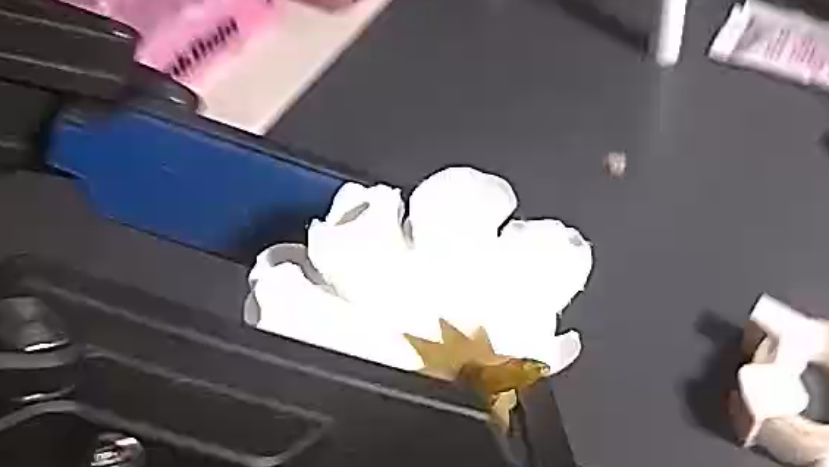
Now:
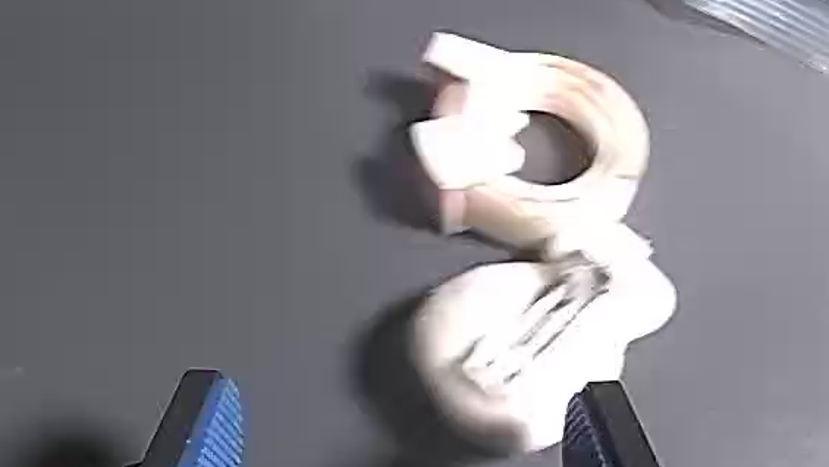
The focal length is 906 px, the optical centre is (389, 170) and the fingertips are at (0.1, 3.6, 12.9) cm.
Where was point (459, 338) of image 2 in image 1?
out of view
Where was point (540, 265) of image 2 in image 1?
out of view
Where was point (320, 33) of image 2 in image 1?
[659, 269]
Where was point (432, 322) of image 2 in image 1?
out of view
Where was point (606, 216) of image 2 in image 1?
out of view
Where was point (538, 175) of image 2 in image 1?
[816, 415]
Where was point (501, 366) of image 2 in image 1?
out of view
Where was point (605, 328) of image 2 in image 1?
out of view
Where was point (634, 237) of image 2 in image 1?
out of view
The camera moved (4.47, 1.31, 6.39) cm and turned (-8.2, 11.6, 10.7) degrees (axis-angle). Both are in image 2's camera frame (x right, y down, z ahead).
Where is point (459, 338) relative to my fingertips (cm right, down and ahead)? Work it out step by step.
Match in image 1: out of view, so can't triangulate
Depth ≈ 14.5 cm
Right of the camera = (x - centre x) × depth / focal length = (459 - 389) × 14.5 / 906 = 1.1 cm
Down from the camera = (y - centre y) × depth / focal length = (338 - 170) × 14.5 / 906 = 2.7 cm
Offset = (right, down, depth) - fingertips = (1.1, 2.7, 14.5) - (0.1, 3.6, 12.9) = (1.0, -0.9, 1.6) cm
Between the fingers? no
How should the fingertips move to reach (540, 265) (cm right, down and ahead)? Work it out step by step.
Match in image 1: out of view, so can't triangulate
Depth ≈ 15.8 cm
Right of the camera = (x - centre x) × depth / focal length = (540 - 389) × 15.8 / 906 = 2.6 cm
Down from the camera = (y - centre y) × depth / focal length = (265 - 170) × 15.8 / 906 = 1.7 cm
Offset = (right, down, depth) - fingertips = (2.6, 1.7, 15.8) - (0.1, 3.6, 12.9) = (2.5, -1.9, 2.9) cm
Between the fingers? no
